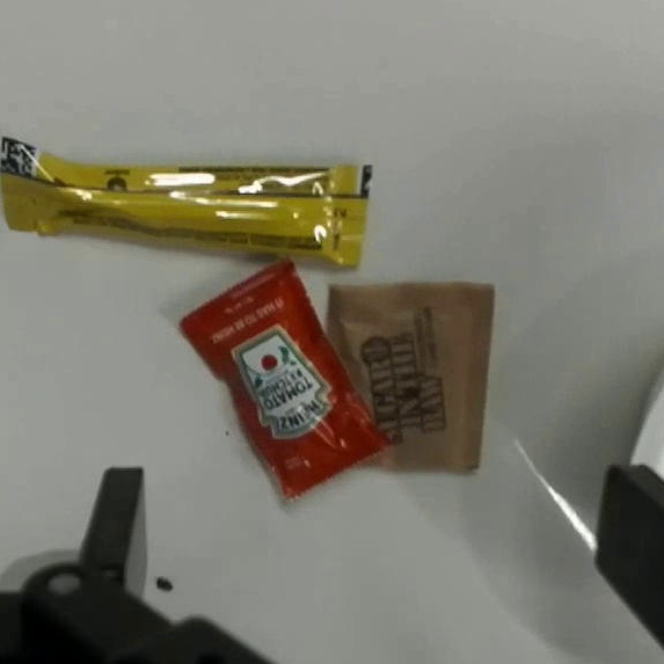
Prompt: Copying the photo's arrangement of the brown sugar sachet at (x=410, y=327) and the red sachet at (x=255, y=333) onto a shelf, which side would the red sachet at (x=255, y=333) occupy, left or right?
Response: left

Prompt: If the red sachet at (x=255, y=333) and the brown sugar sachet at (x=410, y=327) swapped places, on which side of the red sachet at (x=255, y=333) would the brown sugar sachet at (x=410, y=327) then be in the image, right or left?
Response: left

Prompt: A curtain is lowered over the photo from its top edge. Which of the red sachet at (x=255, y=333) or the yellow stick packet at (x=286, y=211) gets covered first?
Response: the yellow stick packet

